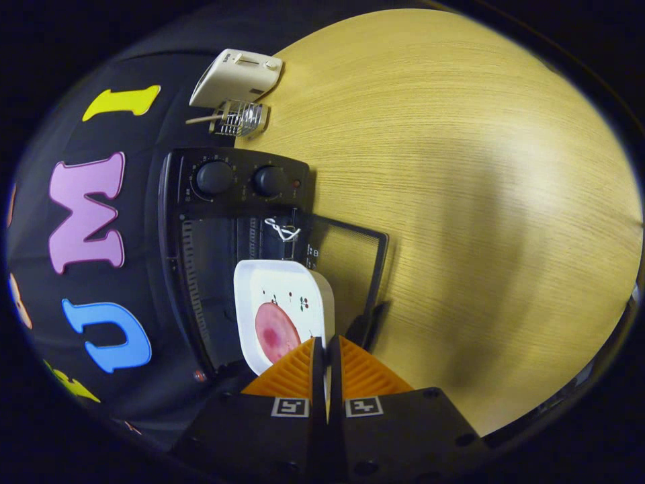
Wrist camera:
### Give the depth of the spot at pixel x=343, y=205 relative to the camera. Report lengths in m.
0.263

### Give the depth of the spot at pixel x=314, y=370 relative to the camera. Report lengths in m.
0.095

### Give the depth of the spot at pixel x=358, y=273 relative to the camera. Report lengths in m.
0.260

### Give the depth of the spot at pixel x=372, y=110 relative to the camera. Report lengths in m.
0.213

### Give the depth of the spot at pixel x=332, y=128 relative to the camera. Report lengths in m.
0.256

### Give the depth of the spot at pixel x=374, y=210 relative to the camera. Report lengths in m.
0.236

